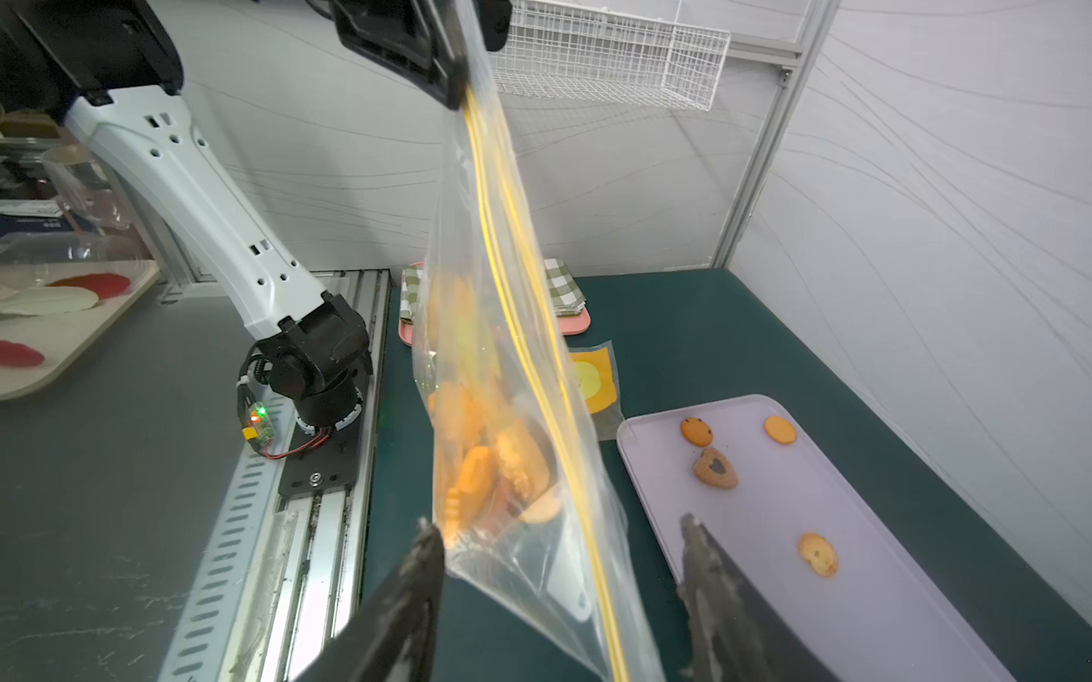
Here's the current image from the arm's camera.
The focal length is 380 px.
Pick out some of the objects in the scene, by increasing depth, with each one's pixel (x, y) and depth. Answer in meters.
1. light purple tray: [881, 618]; 0.387 m
2. round cookie: [813, 548]; 0.429 m
3. round cookie: [712, 468]; 0.489 m
4. round cookie: [697, 432]; 0.526 m
5. round cookie: [778, 428]; 0.550 m
6. green checkered cloth: [568, 299]; 0.679 m

